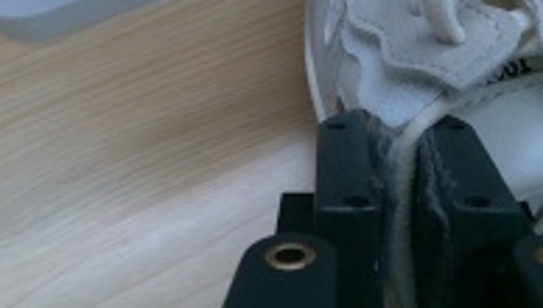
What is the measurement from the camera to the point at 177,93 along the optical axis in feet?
0.64

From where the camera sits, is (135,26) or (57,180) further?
(135,26)

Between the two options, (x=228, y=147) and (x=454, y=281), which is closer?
(x=454, y=281)

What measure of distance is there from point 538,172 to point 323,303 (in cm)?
4.8

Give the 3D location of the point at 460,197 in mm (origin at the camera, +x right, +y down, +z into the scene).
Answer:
(24, 6, 76)

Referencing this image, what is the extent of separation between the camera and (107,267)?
0.17 metres

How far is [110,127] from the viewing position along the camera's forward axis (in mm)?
191

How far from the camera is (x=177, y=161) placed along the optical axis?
18.4 centimetres

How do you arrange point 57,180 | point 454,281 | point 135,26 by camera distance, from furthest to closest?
1. point 135,26
2. point 57,180
3. point 454,281

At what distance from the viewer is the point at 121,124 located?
0.626ft

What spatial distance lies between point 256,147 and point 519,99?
104mm

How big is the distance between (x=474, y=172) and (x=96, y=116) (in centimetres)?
13.9

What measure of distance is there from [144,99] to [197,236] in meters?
0.05

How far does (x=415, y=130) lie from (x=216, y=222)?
0.10m

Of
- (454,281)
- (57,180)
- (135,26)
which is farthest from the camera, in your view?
(135,26)

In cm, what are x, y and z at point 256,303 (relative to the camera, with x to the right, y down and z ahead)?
(-0.1, 1.6, 6.5)

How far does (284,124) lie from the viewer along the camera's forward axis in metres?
0.19

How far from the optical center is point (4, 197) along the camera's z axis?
18.3 centimetres

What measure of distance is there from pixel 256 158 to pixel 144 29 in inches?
2.39

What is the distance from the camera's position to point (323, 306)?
64mm

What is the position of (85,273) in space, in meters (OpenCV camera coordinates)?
(-0.050, 0.032, 0.173)

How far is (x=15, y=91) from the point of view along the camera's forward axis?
198 mm
